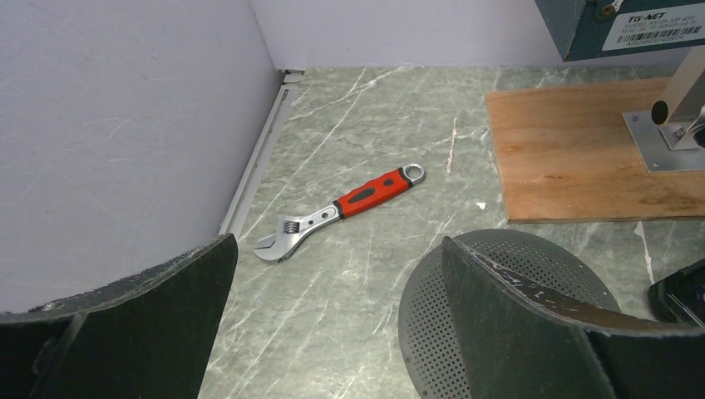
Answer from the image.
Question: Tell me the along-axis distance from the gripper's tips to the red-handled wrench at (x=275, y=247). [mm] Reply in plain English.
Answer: The axial distance from the jaws to the red-handled wrench at (x=275, y=247) is 171 mm.

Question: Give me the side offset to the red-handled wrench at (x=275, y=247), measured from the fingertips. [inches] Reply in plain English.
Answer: The lateral offset of the red-handled wrench at (x=275, y=247) from the gripper fingertips is 3.8 in to the left.

